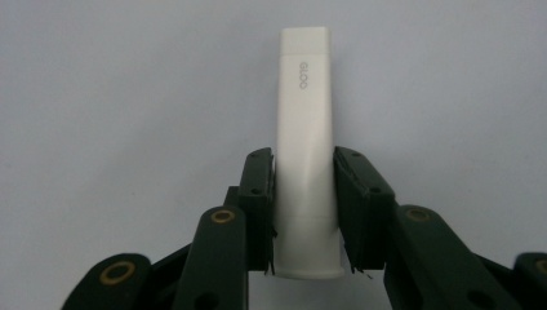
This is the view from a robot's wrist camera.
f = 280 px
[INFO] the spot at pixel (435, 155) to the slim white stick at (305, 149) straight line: 6 cm
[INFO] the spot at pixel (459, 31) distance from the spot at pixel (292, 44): 8 cm
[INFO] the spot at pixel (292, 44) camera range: 9 cm
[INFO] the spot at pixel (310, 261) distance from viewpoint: 8 cm
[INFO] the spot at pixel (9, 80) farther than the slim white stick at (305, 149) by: 7 cm
